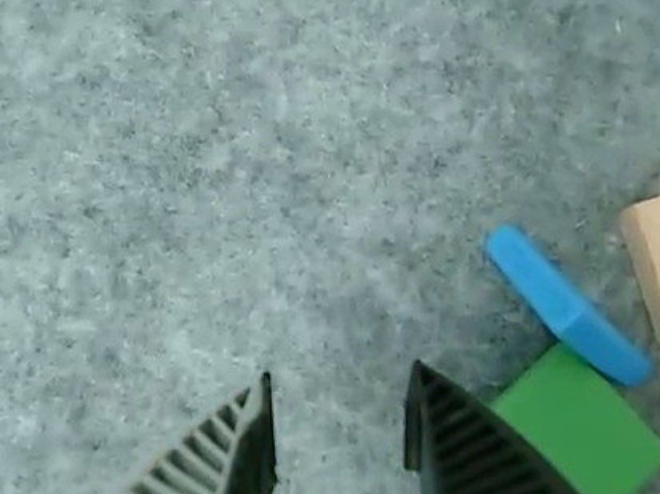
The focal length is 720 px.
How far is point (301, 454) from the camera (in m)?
0.172
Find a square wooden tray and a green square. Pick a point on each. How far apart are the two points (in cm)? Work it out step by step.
Square wooden tray: pixel (657, 224), depth ≈ 17.0 cm
Green square: pixel (561, 406), depth ≈ 16.3 cm
Difference in the image plane ≈ 4.8 cm
Depth difference = 17.0 − 16.3 = 0.7 cm
Distance = √(difference in the image plane² + depth difference²) = √(4.8² + 0.7²) = 4.9 cm
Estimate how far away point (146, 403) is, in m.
0.172
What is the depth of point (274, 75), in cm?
18.2
